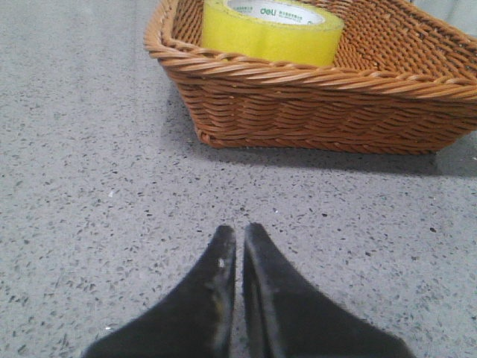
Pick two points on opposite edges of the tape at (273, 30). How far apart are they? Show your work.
Physical size: about 10.4 cm
Edge pixels: (203, 22), (340, 36)
Size in pixels = sqrt((340 - 203)^2 + (36 - 22)^2) = 138 px
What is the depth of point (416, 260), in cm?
17.9
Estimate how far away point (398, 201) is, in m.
0.215
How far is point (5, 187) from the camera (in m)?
0.184
